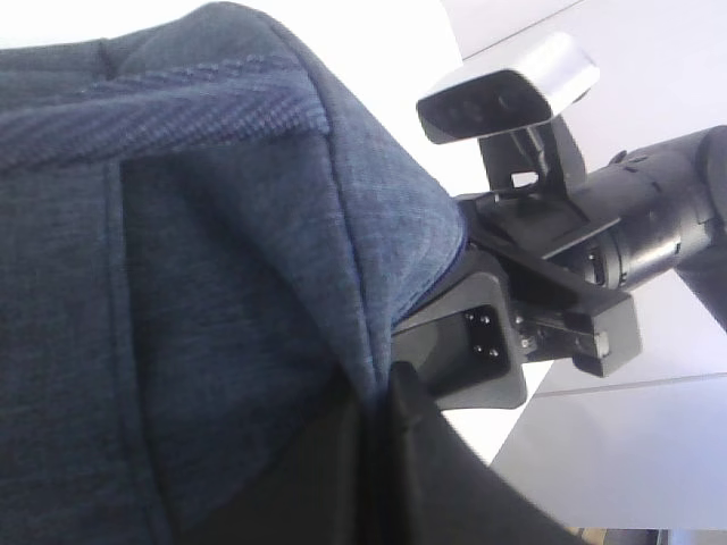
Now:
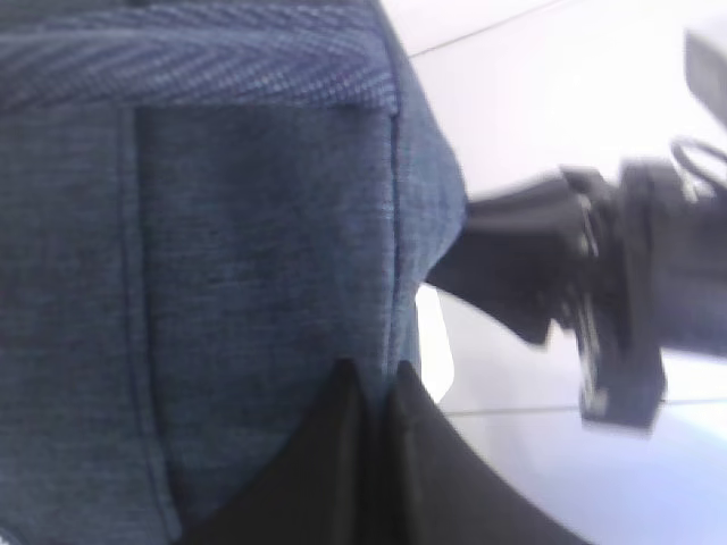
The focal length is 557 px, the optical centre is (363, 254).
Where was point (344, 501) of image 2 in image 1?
on the gripper
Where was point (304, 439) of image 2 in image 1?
on the gripper
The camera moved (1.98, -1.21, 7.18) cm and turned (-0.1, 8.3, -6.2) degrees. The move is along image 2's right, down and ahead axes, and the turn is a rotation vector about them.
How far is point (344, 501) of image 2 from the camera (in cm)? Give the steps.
Same point in image 1: it moves with the camera, so can't triangulate
Estimated depth ≈ 7.1 cm
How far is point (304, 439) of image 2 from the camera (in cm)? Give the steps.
Same point in image 1: it moves with the camera, so can't triangulate
Estimated depth ≈ 8.5 cm
